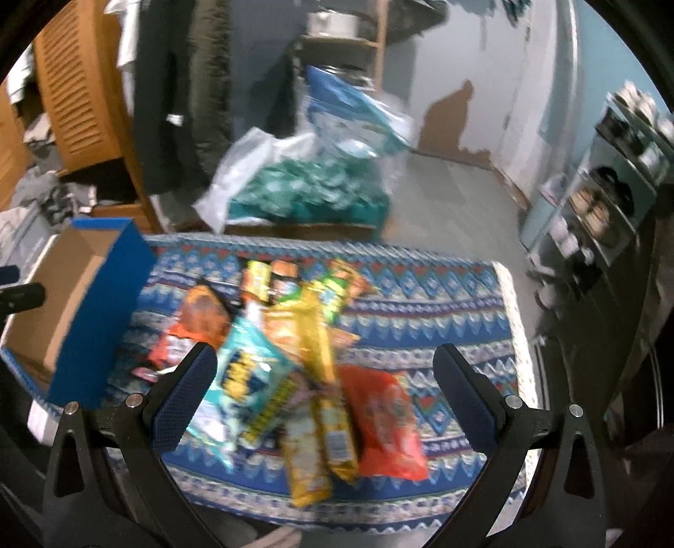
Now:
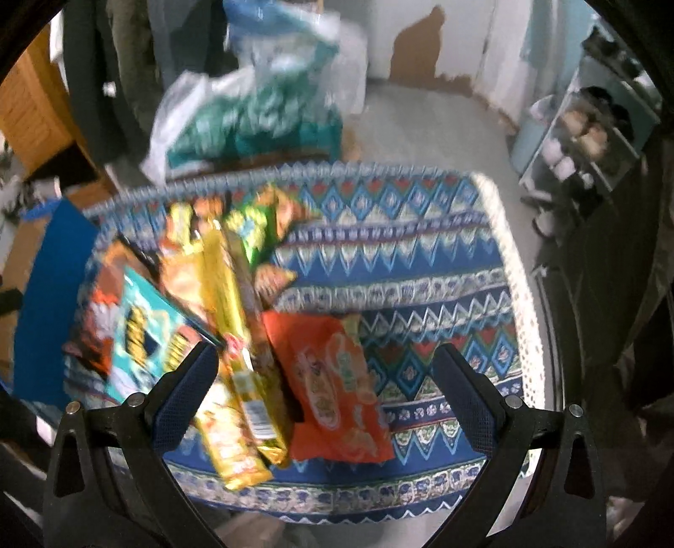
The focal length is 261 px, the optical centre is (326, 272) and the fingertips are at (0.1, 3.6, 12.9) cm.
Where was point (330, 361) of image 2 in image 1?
[388, 404]
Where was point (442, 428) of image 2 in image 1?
[462, 458]
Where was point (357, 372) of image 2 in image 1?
[406, 413]
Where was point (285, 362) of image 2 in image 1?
[356, 403]
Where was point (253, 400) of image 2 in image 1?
[336, 431]
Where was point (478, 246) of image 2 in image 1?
[495, 324]
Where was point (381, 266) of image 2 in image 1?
[423, 336]
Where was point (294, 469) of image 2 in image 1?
[352, 488]
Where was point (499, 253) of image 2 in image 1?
[510, 329]
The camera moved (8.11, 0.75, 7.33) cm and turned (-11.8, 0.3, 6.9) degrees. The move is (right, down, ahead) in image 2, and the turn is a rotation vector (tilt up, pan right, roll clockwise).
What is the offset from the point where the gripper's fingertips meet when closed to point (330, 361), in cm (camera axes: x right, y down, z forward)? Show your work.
Same point in image 1: (388, 404)
Lens distortion: too large to triangulate
Estimated depth ≈ 21.2 cm
Right of the camera ≈ 0.4 cm
Down from the camera ≈ 7.5 cm
From the fingertips = (right, down, depth) − fingertips = (0.4, 7.5, 21.2) − (0.1, 3.6, 12.9) = (0.3, 3.9, 8.3) cm
Would the fingertips close on that exact spot? no
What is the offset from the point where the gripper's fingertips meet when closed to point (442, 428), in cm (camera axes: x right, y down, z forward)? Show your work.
Same point in image 1: (462, 458)
Lens distortion: too large to triangulate
Estimated depth ≈ 20.1 cm
Right of the camera ≈ 11.3 cm
Down from the camera ≈ 15.1 cm
From the fingertips = (right, down, depth) − fingertips = (11.3, 15.1, 20.1) − (0.1, 3.6, 12.9) = (11.2, 11.5, 7.2) cm
Would the fingertips close on that exact spot? no
